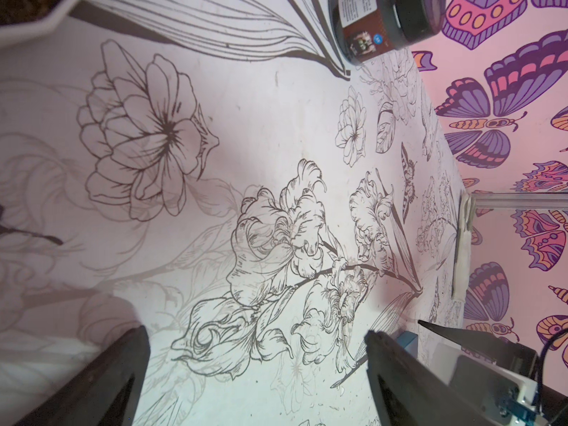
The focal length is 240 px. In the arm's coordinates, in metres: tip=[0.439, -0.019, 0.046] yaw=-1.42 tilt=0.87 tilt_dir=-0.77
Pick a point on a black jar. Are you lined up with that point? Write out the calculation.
Black jar: at (386, 25)
Going straight down, the gripper lands at: (217, 317)
Gap right in the picture ≈ 0.110 m
Gap up in the picture ≈ 0.168 m
Picture right, in the arm's axes = (cos(yaw), sin(yaw)) = (cos(-1.42), sin(-1.42)) = (0.150, -0.989)
Picture up, in the arm's axes = (-sin(yaw), cos(yaw)) = (0.989, 0.150)
Move = gap right × picture right + gap up × picture up = 0.110 × (0.150, -0.989) + 0.168 × (0.989, 0.150) = (0.183, -0.084) m
New position = tip + move = (0.439, -0.019) + (0.183, -0.084) = (0.622, -0.103) m
Length of the move = √(0.183² + (-0.084)²) = 0.201 m
Lined up (within 0.02 m)? 0.201 ≥ 0.02, so no
